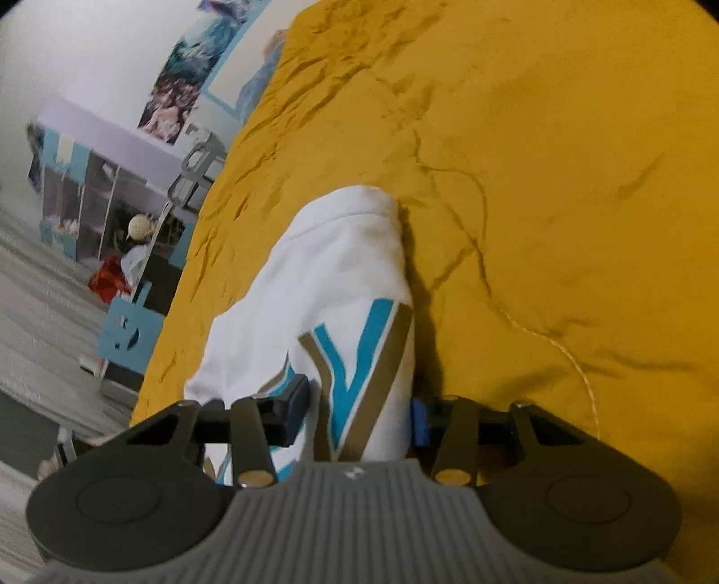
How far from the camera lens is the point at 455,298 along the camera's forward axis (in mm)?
127

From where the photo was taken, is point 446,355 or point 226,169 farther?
point 226,169

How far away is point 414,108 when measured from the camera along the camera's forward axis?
23.5cm

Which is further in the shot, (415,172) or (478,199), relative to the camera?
(415,172)

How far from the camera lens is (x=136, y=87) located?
1.30 meters

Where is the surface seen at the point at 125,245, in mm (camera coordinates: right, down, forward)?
(-1907, -486, 2315)

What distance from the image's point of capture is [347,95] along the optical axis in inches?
18.88

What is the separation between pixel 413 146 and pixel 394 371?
0.535 feet

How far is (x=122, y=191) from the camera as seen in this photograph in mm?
1815

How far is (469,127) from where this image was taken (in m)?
0.16

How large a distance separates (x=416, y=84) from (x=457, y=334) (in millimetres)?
244

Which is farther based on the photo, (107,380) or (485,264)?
(107,380)

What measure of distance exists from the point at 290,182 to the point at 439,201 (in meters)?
0.34

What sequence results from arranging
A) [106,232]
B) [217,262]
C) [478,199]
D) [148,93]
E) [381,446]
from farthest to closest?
[106,232]
[148,93]
[217,262]
[478,199]
[381,446]

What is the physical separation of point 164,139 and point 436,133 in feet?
6.73

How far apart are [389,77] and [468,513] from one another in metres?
0.40

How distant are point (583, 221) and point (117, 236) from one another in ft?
9.96

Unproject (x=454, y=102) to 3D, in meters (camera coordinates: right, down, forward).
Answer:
(0.065, -0.132, 0.186)

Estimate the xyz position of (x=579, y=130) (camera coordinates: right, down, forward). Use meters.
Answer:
(0.089, -0.069, 0.099)

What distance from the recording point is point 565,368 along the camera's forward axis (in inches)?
3.20

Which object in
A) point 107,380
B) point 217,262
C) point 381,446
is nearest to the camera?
point 381,446

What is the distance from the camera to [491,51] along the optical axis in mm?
173

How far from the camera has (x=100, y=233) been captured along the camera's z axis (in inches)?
78.46
